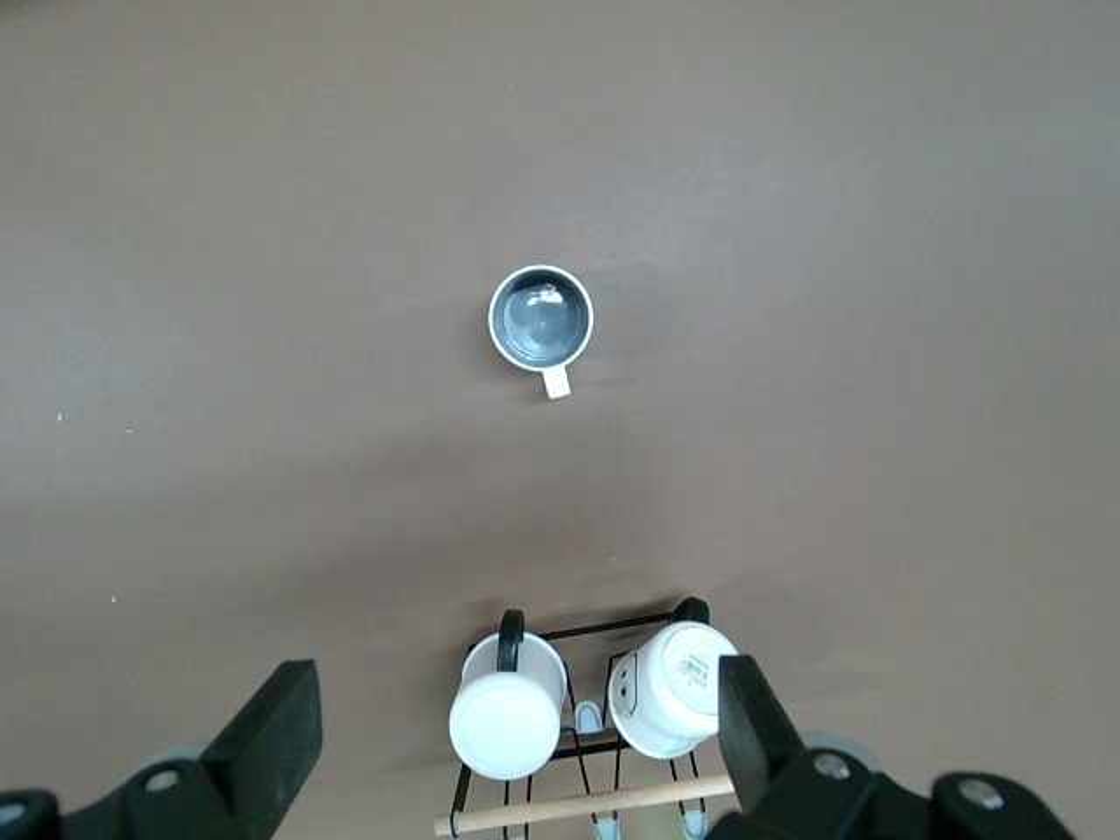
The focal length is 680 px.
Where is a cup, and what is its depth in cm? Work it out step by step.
Location: (503, 725)
Opposite edges: (489, 778), (530, 635)
Apparent size = √((530 - 489)² + (778 - 635)²) = 149 px
Real size ≈ 12.1 cm
Distance = focal length × real size / apparent size = 680 × 12.1 / 149 = 55.2 cm
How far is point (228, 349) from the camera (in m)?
0.633
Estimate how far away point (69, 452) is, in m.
0.647
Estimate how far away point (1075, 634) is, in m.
0.674
